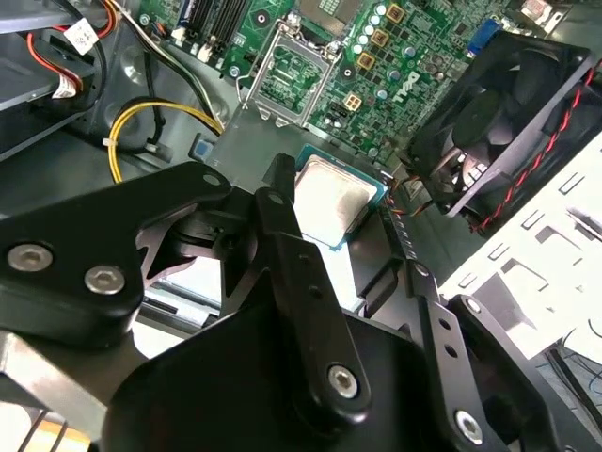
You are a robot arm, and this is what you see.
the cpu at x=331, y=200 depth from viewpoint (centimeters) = 14.8
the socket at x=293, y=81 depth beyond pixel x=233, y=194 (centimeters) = 17.8
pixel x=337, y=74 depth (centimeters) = 28.9
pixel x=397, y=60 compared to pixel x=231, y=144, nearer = pixel x=231, y=144
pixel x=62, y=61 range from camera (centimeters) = 27.4
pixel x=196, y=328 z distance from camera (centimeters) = 22.3
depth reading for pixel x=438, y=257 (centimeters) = 22.3
